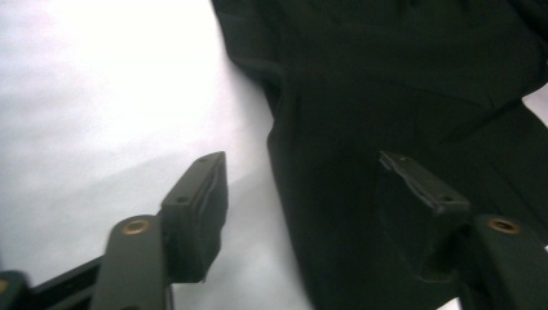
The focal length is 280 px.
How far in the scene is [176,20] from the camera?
15.1cm

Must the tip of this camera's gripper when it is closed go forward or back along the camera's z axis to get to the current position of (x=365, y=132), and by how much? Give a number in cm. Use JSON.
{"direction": "forward", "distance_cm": 2.9}

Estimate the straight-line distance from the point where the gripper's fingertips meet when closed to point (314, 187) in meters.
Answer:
0.010

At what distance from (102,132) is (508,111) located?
0.767ft

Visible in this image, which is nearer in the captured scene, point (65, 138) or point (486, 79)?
point (65, 138)

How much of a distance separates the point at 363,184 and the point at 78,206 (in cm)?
11.8

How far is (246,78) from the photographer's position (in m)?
0.143

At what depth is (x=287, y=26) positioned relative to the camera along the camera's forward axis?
16.2 centimetres

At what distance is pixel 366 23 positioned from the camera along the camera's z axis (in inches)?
6.98

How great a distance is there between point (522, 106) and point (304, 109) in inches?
6.20

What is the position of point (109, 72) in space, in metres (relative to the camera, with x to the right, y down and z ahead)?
(-0.078, -0.039, 0.132)

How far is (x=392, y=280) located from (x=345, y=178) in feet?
0.141

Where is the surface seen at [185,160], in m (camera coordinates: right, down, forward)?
(-0.039, 0.003, 0.124)

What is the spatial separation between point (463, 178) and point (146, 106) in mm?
164

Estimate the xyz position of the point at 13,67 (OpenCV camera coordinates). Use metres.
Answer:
(-0.115, -0.038, 0.123)

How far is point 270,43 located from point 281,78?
0.028 metres

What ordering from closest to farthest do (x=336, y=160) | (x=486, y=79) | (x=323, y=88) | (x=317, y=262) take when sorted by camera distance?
(x=317, y=262) → (x=336, y=160) → (x=323, y=88) → (x=486, y=79)

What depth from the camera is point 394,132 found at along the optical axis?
5.86 inches

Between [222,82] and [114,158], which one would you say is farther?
[222,82]

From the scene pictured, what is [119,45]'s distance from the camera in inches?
5.43

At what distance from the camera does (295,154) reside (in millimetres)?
121

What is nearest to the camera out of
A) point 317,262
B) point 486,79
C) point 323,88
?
point 317,262

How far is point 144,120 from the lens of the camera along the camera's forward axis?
12.7cm

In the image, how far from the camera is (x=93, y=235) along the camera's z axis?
106mm

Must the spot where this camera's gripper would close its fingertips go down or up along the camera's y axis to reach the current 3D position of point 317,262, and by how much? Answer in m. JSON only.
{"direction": "down", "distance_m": 0.033}

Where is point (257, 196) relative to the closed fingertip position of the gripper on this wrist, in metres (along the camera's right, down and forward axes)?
(-0.017, 0.012, 0.012)
